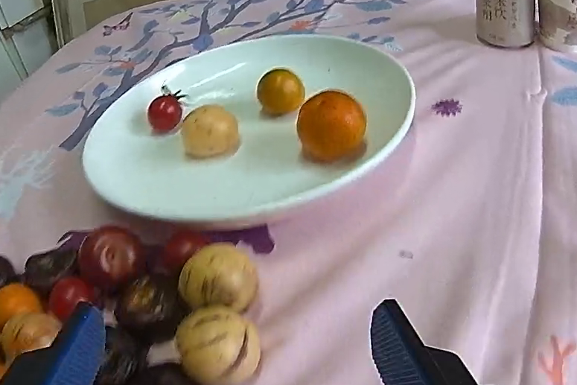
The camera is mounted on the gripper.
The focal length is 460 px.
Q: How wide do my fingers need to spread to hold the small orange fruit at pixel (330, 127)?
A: about 4.7 cm
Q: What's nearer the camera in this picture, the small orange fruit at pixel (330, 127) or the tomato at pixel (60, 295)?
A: the tomato
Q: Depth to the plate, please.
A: about 35.2 cm
